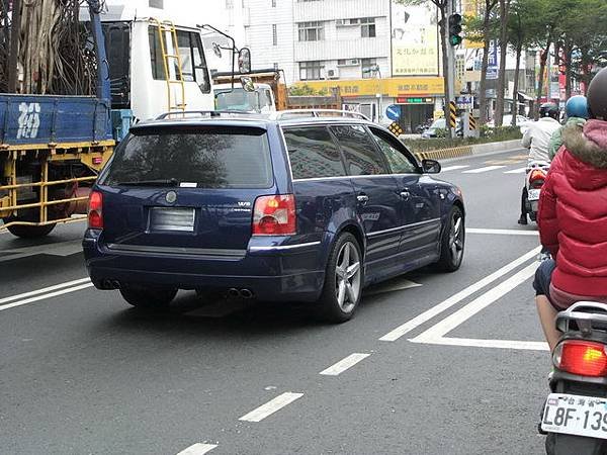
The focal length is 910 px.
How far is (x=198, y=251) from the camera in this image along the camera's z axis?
21.8 ft

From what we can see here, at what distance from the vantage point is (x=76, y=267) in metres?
10.1

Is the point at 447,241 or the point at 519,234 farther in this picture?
the point at 519,234

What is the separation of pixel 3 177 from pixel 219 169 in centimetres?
342

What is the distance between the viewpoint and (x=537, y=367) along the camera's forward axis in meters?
5.95

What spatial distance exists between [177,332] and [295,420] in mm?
2329

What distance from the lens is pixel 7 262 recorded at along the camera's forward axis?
10562 millimetres

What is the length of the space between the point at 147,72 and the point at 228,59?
6755mm

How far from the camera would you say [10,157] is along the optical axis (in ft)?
29.8

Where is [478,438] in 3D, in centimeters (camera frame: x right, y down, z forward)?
(89, 108, 466)

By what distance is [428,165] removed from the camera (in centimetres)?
909

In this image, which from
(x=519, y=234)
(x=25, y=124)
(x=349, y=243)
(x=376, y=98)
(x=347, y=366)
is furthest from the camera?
(x=376, y=98)

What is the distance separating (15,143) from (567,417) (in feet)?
22.7

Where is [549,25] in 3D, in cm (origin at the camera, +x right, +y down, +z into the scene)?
(1155, -946, 4266)

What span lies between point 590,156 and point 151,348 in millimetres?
3848

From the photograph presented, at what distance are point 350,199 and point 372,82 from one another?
6123cm

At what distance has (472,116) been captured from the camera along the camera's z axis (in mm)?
37344

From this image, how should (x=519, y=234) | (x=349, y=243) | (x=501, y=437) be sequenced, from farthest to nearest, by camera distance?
(x=519, y=234) → (x=349, y=243) → (x=501, y=437)

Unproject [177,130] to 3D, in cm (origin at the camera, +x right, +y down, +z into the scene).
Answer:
(-98, -75, 707)

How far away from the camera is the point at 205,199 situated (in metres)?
6.66

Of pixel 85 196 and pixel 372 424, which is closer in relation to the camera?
pixel 372 424

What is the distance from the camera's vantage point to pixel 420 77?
67.9 meters

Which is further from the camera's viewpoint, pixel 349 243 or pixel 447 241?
pixel 447 241
